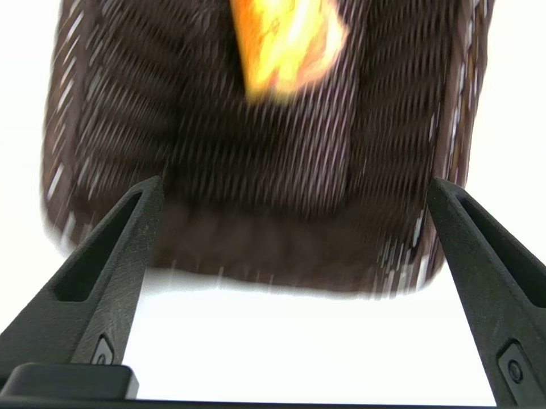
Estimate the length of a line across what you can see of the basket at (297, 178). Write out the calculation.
Physical span ≈ 20.4 cm
Edges: (47, 114), (469, 150)
Span in the image = sqrt((469 - 47)^2 + (150 - 114)^2) = 424 px
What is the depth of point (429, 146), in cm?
19.1
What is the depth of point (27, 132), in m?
0.270
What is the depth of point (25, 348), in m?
0.067
